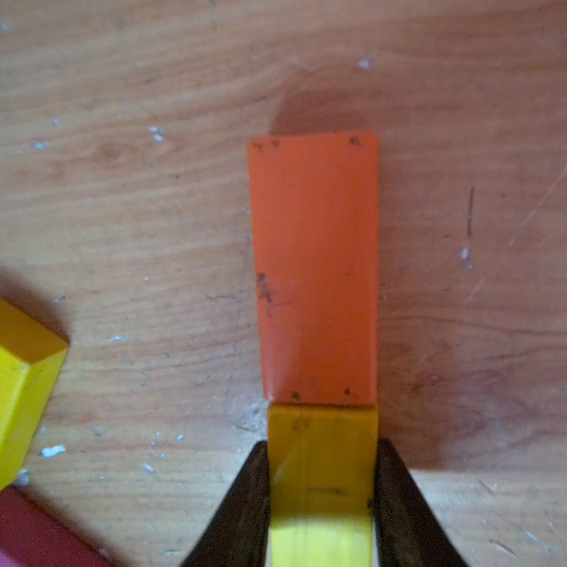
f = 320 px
### The orange block at pixel (314, 265): how do the jaws need to move on all three axes to get there, in centimeters?
0.3 cm to the left, 5.7 cm up, 0.4 cm forward

### Tell me the sideways distance I'd have to cover to line up with the yellow block at pixel (322, 490). (in centimeters)
0.1 cm to the left

